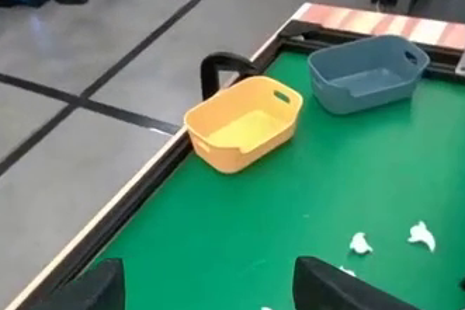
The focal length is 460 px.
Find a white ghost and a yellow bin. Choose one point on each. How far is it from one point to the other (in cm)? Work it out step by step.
White ghost: at (420, 236), depth ≈ 52.7 cm
Yellow bin: at (242, 124), depth ≈ 70.1 cm
Gap across the image ≈ 24.0 cm
Depth gap = 70.1 - 52.7 = 17.4 cm
Straight-line distance = √(gap across the image² + depth gap²) = √(24.0² + 17.4²) = 29.6 cm
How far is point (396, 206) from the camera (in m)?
0.56
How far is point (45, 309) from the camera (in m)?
0.08
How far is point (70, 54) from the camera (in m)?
2.91
